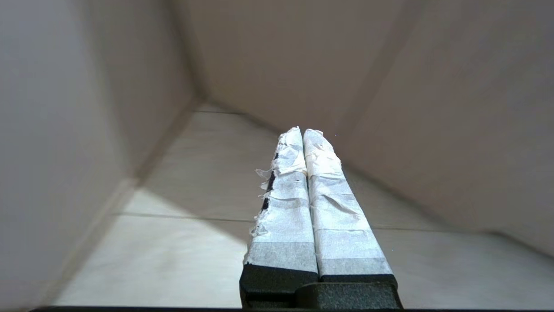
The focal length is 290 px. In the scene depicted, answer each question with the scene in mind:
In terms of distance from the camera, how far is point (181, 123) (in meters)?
0.87

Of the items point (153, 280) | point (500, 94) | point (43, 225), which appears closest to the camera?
point (500, 94)

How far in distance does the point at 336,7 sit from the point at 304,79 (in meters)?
0.19

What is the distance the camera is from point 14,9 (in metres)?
0.35

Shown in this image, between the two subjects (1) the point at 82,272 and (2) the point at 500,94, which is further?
(1) the point at 82,272

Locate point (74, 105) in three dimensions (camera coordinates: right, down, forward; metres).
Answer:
(-0.348, -0.086, 0.500)

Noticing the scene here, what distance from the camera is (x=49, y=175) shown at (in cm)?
51.9

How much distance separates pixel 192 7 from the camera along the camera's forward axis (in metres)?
0.56

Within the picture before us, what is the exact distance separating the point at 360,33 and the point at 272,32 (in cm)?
16.3

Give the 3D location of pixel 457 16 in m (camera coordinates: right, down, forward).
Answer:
(0.225, -0.174, 0.358)

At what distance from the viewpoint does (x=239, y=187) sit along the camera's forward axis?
0.82 m

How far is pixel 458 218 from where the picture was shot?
78.9 cm

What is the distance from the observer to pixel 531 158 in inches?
19.80

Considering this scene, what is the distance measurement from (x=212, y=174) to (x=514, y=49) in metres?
0.70

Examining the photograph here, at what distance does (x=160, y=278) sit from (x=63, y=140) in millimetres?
400

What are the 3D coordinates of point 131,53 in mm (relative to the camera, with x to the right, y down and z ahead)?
(-283, -200, 566)

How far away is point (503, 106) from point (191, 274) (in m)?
0.73

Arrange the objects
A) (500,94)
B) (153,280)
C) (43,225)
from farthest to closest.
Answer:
(153,280) → (43,225) → (500,94)

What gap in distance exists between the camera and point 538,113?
422 mm

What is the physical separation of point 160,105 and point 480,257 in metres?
0.93

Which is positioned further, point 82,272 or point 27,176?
point 82,272

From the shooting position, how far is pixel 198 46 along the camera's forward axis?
2.217ft

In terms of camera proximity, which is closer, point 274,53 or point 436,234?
point 274,53
